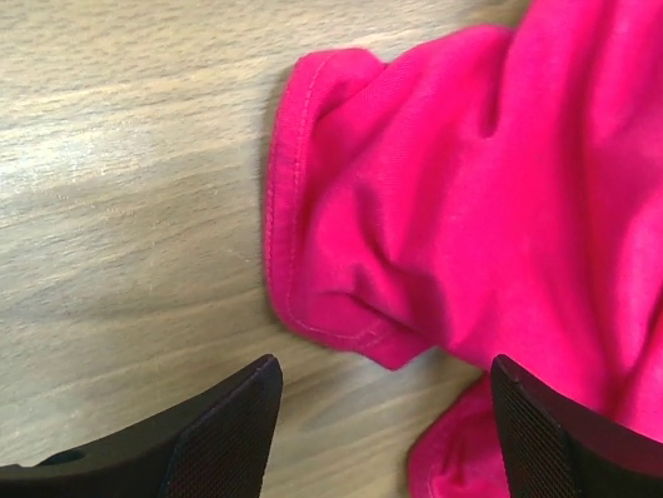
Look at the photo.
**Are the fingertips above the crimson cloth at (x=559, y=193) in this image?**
no

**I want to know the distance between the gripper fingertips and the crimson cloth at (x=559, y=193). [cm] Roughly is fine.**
8

